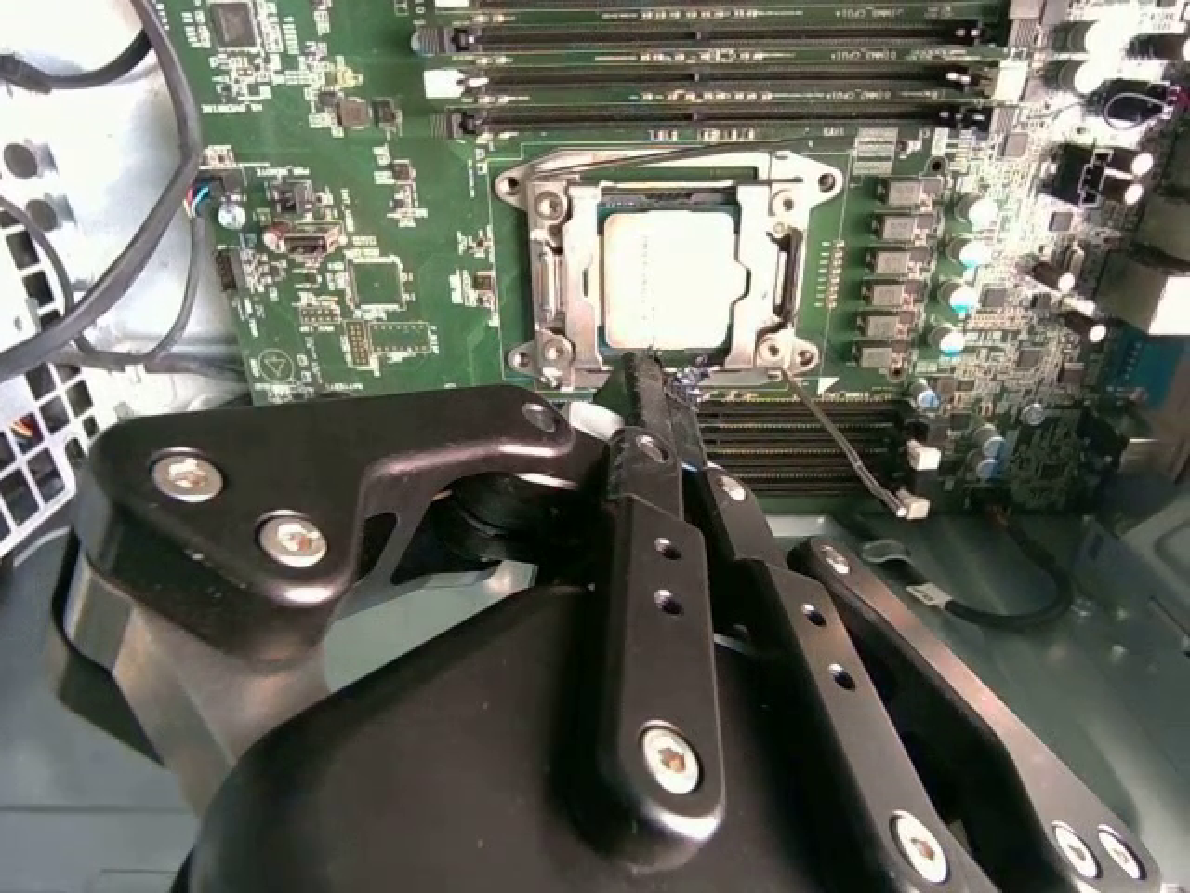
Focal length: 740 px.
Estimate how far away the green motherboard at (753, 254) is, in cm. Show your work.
Actual size ≈ 28.0 cm
Opposite edges: (218, 254), (1133, 254)
Apparent size = 1133 - 218 = 915 px
Depth = focal length × actual size / apparent size = 740 × 28.0 / 915 = 22.6 cm
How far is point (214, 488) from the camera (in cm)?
7.3
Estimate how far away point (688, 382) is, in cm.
24.8
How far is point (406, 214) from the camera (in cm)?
22.5
